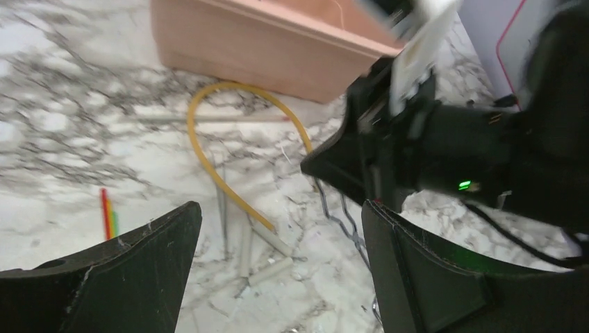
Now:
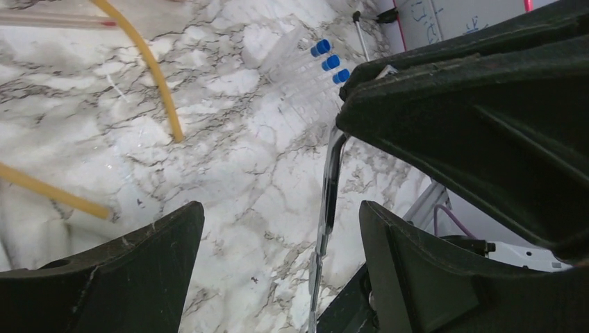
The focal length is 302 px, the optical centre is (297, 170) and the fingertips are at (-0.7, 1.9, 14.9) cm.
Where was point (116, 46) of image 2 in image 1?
[288, 131]
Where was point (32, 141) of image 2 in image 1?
[243, 181]
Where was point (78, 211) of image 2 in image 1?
[259, 222]
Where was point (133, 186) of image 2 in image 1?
[287, 215]
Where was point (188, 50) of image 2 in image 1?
[328, 133]
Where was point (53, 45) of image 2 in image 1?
[259, 131]
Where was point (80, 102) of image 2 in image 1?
[266, 162]
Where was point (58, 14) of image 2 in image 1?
[262, 115]
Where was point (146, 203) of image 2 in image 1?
[293, 228]
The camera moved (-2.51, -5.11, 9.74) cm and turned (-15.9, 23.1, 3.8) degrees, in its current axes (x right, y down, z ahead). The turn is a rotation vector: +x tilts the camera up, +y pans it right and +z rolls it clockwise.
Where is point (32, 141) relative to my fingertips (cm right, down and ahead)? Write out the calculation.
Match in image 1: (243, 181)
Lens distortion: too large to triangulate
Depth by eye ≈ 19.6 cm
Right of the camera ≈ -17.4 cm
Down from the camera ≈ -1.9 cm
Offset = (right, down, depth) − fingertips = (-17.4, -1.9, 19.6) − (-0.7, 1.9, 14.9) = (-16.7, -3.8, 4.7) cm
Between the fingers? no
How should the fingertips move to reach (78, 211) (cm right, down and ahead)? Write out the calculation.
Match in image 1: (259, 222)
Lens distortion: small
With the camera's turn undone = (259, 222) rotated by (15.9, -23.1, -3.8) degrees = (123, 145)
Shift in y = 145 − 211 = -66 px
Pixels from centre = 145 − 170 = -25 px
Depth = (focal length × move down − pixels from centre × move ahead) / shift = (302 × (-5.11) − (-25) × 9.74) / (-66) = (-1543.22 − (-243.5)) / (-66) = -1299.72 / (-66) = 19.7 cm
Right of the camera ≈ -14.5 cm
Down from the camera ≈ 2.7 cm
Offset = (right, down, depth) − fingertips = (-14.5, 2.7, 19.7) − (-0.7, 1.9, 14.9) = (-13.8, 0.8, 4.8) cm
Between the fingers? no
